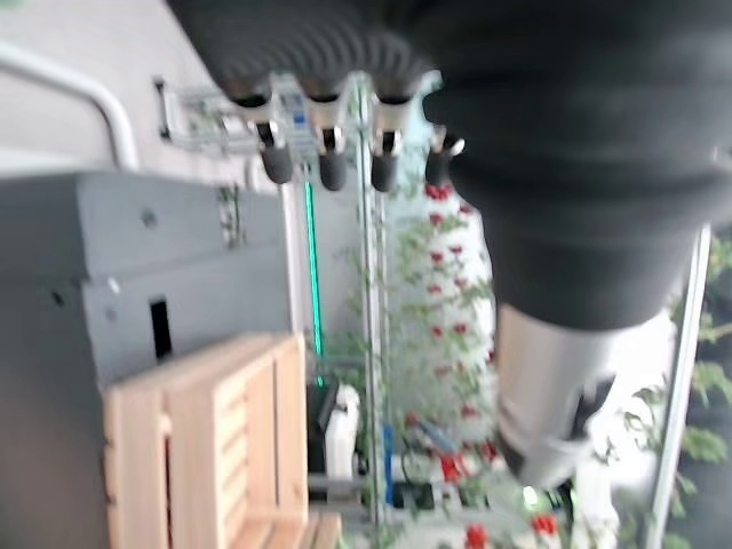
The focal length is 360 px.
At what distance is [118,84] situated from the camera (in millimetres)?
846

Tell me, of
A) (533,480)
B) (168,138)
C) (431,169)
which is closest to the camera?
(533,480)

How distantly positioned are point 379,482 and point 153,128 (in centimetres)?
120.5

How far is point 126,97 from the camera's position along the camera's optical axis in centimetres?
87.2

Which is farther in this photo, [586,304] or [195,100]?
[195,100]

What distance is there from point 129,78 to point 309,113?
1060 mm

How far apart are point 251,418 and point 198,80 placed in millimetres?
1112

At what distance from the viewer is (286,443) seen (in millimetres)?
610

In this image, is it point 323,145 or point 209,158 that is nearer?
point 323,145

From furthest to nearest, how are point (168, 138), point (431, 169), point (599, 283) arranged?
point (168, 138) > point (431, 169) > point (599, 283)

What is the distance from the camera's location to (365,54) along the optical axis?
0.240ft

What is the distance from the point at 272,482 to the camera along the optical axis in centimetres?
61.5

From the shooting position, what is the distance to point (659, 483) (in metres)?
1.082

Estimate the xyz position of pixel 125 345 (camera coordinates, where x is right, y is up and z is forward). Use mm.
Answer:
(-251, -51, 362)

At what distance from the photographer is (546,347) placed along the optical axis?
0.241 feet

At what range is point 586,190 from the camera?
0.178 ft

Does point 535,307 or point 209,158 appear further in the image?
point 209,158

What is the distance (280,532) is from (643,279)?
711 mm

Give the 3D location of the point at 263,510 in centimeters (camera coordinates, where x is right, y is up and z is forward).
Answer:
(-19.0, -37.2, 61.9)

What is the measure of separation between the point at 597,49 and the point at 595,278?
0.111 feet

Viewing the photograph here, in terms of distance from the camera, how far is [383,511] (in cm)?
112.2

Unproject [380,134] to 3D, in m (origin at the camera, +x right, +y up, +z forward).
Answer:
(0.002, 0.062, 0.138)

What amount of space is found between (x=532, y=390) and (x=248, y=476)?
661mm
